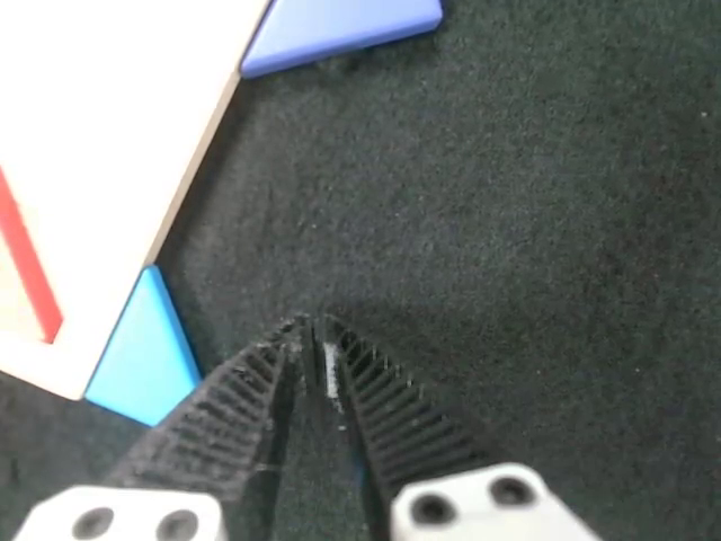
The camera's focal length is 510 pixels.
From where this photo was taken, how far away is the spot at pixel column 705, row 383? 14.1 cm
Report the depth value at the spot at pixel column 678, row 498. 14.4 cm
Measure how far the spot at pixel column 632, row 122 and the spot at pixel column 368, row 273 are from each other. 7.9 cm
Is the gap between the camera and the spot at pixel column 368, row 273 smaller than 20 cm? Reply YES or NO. YES
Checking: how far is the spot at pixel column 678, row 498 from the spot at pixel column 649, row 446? 1.8 cm
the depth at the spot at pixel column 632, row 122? 13.3 cm
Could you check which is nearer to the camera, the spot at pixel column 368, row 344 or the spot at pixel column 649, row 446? the spot at pixel column 368, row 344
